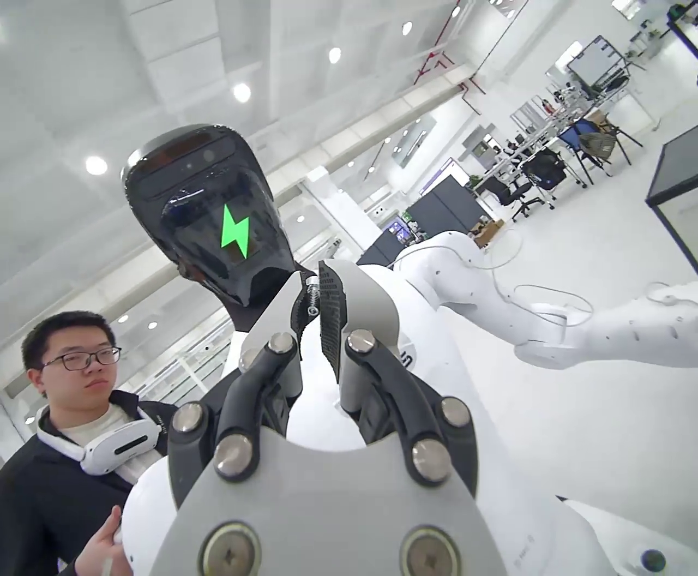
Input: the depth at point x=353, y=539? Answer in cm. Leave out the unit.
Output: 5
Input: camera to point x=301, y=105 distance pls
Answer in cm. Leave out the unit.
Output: 490
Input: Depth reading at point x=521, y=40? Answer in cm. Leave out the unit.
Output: 486
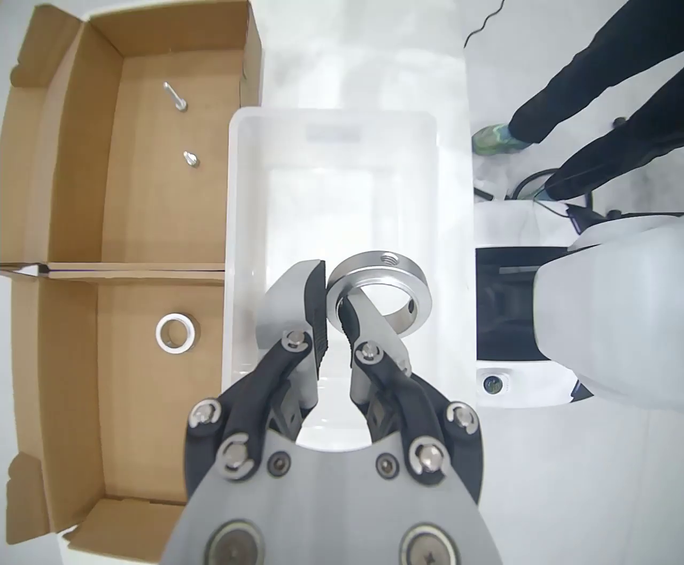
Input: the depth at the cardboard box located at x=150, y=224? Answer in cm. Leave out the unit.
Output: 32
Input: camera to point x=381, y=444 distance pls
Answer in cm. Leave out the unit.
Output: 6
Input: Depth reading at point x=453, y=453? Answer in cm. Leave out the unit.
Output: 6
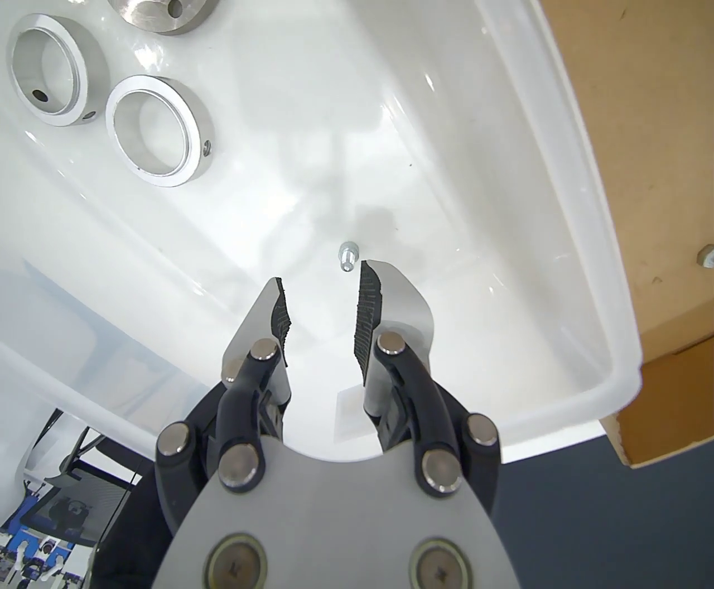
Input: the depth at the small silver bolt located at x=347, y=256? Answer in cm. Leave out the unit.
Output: 16
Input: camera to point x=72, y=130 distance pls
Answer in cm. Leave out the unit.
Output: 14
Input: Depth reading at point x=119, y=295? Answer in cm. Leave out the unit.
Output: 20
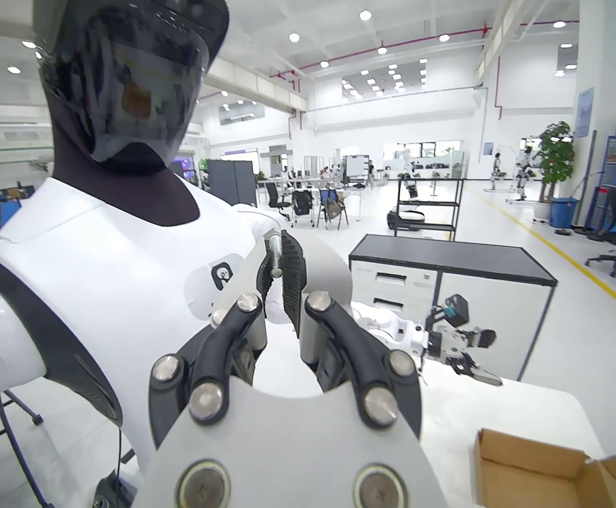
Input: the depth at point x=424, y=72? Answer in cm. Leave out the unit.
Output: 603
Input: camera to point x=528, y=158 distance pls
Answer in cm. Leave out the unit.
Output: 450
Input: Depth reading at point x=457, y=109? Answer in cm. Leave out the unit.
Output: 597
